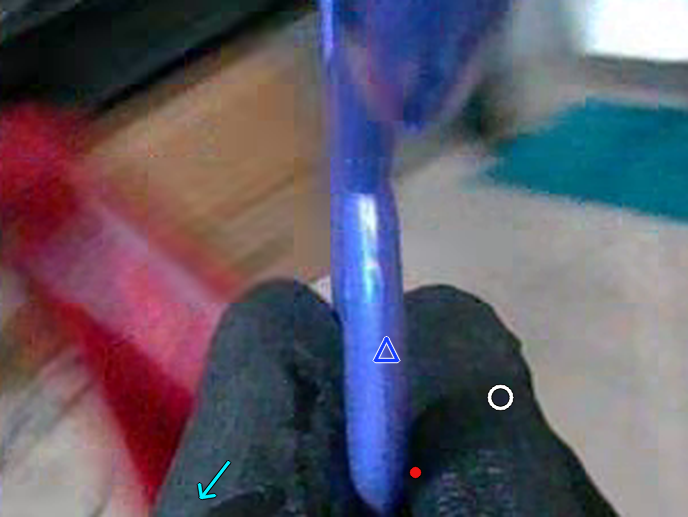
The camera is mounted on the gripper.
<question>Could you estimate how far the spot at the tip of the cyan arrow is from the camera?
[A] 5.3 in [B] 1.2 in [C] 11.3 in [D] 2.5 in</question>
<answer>D</answer>
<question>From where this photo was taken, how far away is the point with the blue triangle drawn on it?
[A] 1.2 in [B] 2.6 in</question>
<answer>B</answer>
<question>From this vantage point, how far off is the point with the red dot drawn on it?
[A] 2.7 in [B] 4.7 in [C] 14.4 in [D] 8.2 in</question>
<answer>A</answer>
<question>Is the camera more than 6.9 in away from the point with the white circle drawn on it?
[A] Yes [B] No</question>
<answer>B</answer>
